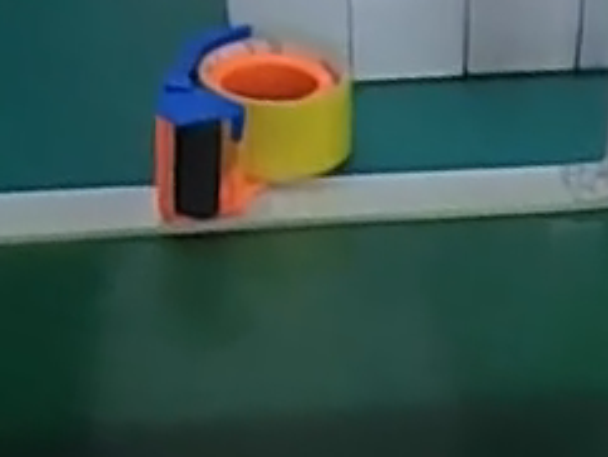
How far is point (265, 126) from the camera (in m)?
0.748
